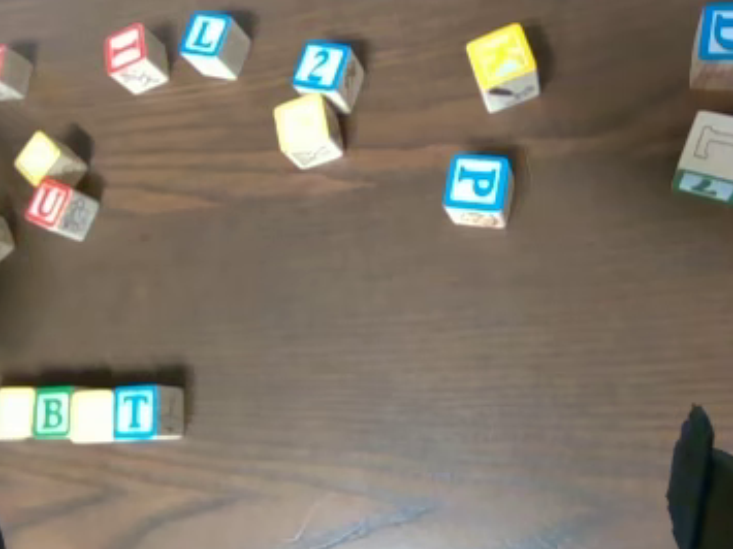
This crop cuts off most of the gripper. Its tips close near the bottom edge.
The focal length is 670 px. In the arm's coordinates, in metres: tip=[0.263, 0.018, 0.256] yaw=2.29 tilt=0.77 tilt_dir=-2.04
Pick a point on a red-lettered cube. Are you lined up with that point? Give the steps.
Red-lettered cube: pixel (62, 209)
Spot straight below the gripper: (502, 487)
Error right in the image: about -0.266 m
Error up in the image: about 0.172 m
Image right, in the arm's axes = (cos(yaw), sin(yaw)) = (cos(2.29), sin(2.29)) = (-0.659, 0.752)
Image up, in the arm's axes = (-sin(yaw), cos(yaw)) = (-0.752, -0.659)
Move = error right * image right + error up * image up = -0.266 * (-0.659, 0.752) + 0.172 * (-0.752, -0.659) = (0.046, -0.313) m
Goal = tip + move = (0.263, 0.018) + (0.046, -0.313) = (0.309, -0.295) m
Length of the move = sqrt(0.046^2 + (-0.313)^2) = 0.316 m
Lined up (within 0.02 m)? 0.316 >= 0.02, so no
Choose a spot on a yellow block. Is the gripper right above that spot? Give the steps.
Yellow block: pixel (502, 62)
Spot straight below the gripper: (502, 487)
Error right in the image: about 0.018 m
Error up in the image: about 0.214 m
Image right, in the arm's axes = (cos(yaw), sin(yaw)) = (cos(2.29), sin(2.29)) = (-0.659, 0.752)
Image up, in the arm's axes = (-sin(yaw), cos(yaw)) = (-0.752, -0.659)
Move = error right * image right + error up * image up = 0.018 * (-0.659, 0.752) + 0.214 * (-0.752, -0.659) = (-0.173, -0.127) m
Goal = tip + move = (0.263, 0.018) + (-0.173, -0.127) = (0.090, -0.109) m
Length of the move = sqrt((-0.173)^2 + (-0.127)^2) = 0.215 m
Lined up (within 0.02 m)? 0.215 >= 0.02, so no
